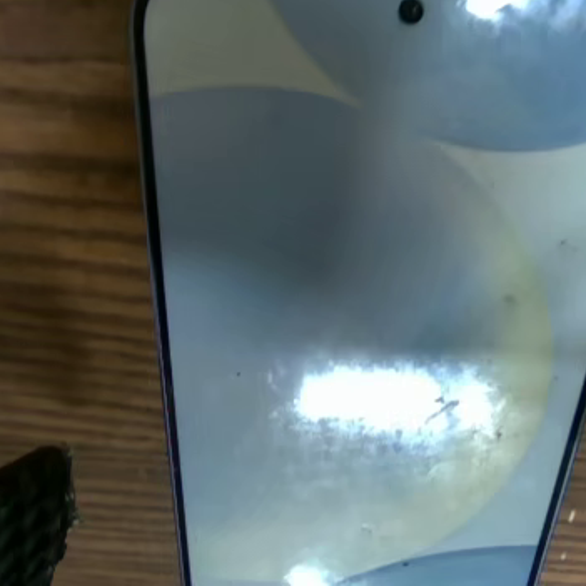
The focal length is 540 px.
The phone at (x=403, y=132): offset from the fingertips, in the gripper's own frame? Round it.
1 cm to the right, then 6 cm up, then 1 cm forward

